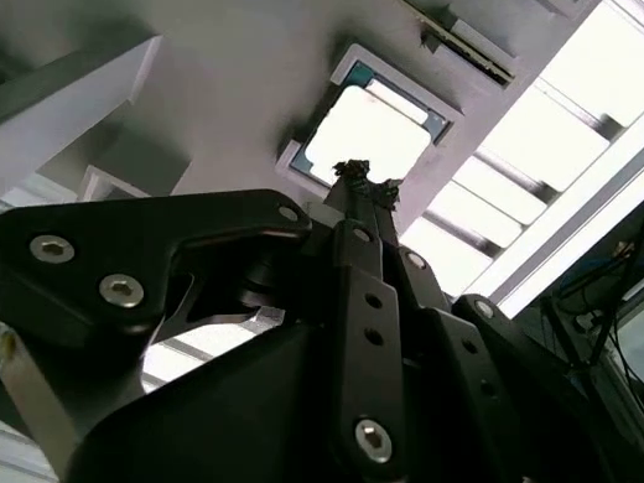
**Which lies at a shorter distance from the camera: the surface at x=209, y=435 or the surface at x=187, y=270?
A: the surface at x=209, y=435
B: the surface at x=187, y=270**
A

**The surface at x=209, y=249 vs the surface at x=446, y=15: is the first one nearer the camera?
A: Yes
B: No**
A

**I want to know how far the surface at x=21, y=476 is from the camera.
A: 393 millimetres
B: 275 millimetres
C: 802 millimetres
D: 561 millimetres**
A

**From where the camera stands, is the surface at x=549, y=170 or the surface at x=208, y=50 closer?
A: the surface at x=208, y=50
B: the surface at x=549, y=170**
A

**How far apart, point to point, are the surface at x=21, y=476 and the surface at x=209, y=249?
A: 164 millimetres
B: 260 millimetres
C: 657 millimetres
D: 413 millimetres**
D

**From the surface at x=187, y=270, how far is the surface at x=208, y=50?
A: 226 millimetres
B: 139 millimetres
C: 366 millimetres**
B

